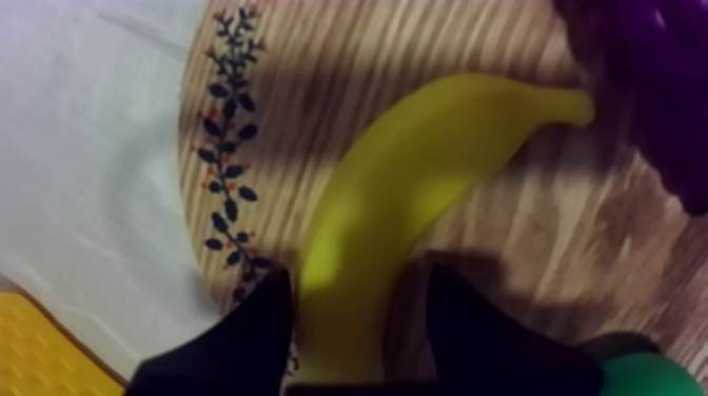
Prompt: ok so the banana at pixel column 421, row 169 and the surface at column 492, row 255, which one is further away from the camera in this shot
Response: surface at column 492, row 255

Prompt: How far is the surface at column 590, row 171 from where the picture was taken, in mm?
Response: 133

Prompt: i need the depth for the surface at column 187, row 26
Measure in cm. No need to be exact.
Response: 15

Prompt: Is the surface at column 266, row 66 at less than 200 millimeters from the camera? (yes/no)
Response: Yes

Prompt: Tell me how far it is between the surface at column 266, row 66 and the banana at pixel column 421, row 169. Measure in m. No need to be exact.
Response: 0.07

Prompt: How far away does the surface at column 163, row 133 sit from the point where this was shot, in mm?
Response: 165

